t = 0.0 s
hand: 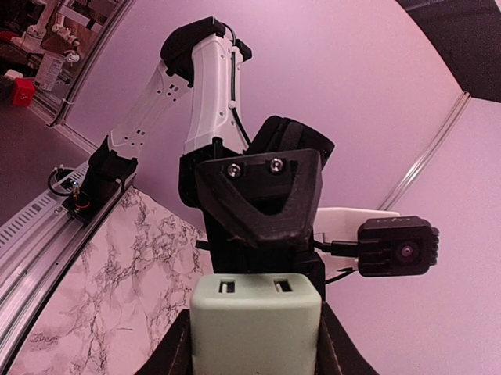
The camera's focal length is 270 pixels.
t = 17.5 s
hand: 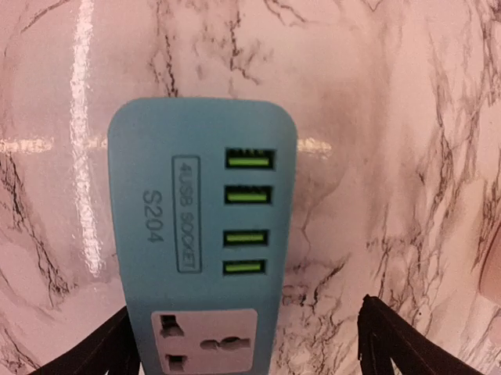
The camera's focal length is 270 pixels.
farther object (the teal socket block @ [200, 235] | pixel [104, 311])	pixel [104, 311]
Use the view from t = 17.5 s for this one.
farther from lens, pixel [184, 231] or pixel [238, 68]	pixel [238, 68]
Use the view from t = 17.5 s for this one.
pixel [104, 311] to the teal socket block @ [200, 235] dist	0.080 meters
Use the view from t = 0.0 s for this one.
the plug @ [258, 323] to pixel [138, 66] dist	0.746 meters
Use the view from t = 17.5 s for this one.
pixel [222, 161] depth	0.063 meters
